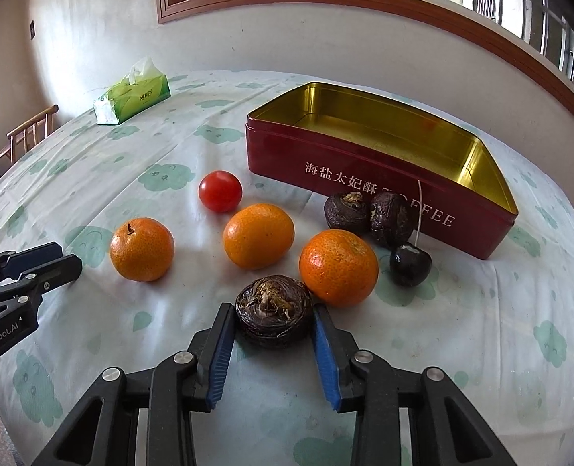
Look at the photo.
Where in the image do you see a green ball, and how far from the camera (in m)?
Not visible.

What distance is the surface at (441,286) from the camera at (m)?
0.141 m.

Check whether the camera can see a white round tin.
No.

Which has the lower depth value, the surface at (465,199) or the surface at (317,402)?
The surface at (317,402).

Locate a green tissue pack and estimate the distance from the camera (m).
(132,95), 0.324 m

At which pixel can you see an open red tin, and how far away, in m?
(313,152), 0.174 m

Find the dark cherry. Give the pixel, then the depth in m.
(410,266), 0.131 m

